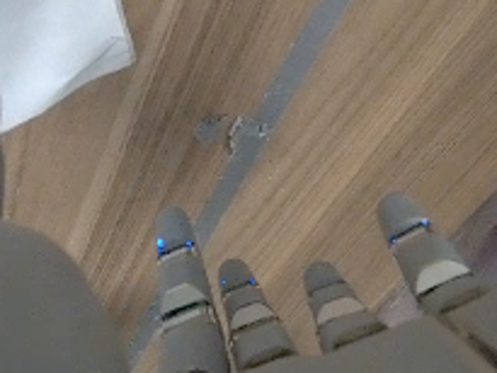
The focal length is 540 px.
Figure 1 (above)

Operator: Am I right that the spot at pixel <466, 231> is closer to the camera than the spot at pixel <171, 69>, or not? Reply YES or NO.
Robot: NO.
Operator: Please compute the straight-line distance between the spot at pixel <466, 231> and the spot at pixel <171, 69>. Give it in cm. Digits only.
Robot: 34.9
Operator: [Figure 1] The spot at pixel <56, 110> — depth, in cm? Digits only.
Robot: 22.8
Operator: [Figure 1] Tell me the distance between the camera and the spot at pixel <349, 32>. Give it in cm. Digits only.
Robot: 27.9
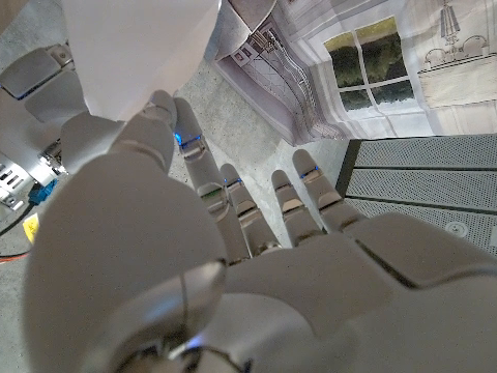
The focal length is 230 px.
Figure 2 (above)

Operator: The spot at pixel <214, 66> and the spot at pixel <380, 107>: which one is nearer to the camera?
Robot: spot at pixel <380, 107>
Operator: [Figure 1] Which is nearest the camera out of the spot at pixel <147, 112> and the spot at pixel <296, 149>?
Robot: spot at pixel <147, 112>
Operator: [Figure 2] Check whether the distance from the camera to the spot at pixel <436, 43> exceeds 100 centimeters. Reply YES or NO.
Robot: NO.
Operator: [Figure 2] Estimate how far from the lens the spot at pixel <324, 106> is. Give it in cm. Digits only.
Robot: 73.0
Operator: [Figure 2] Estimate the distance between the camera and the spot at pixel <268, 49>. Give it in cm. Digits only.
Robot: 67.7
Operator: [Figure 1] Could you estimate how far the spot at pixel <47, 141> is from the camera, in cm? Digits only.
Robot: 23.7
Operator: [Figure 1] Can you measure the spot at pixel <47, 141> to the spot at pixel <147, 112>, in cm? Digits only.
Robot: 4.8
